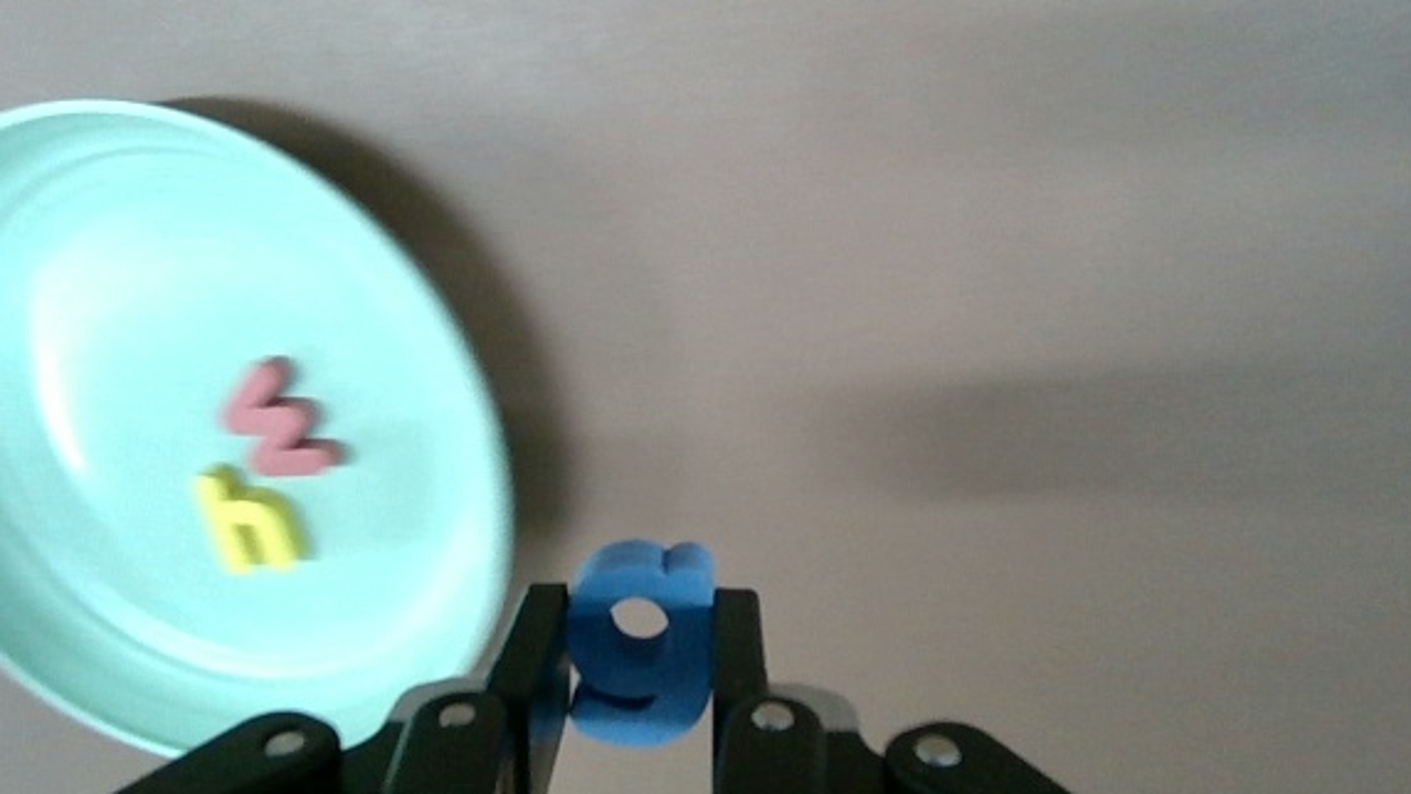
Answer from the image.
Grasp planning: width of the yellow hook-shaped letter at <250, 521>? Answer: For the yellow hook-shaped letter at <250, 521>, the width is 2.6 cm.
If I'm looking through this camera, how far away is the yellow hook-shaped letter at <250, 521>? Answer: The yellow hook-shaped letter at <250, 521> lies at roughly 27.9 cm from the camera.
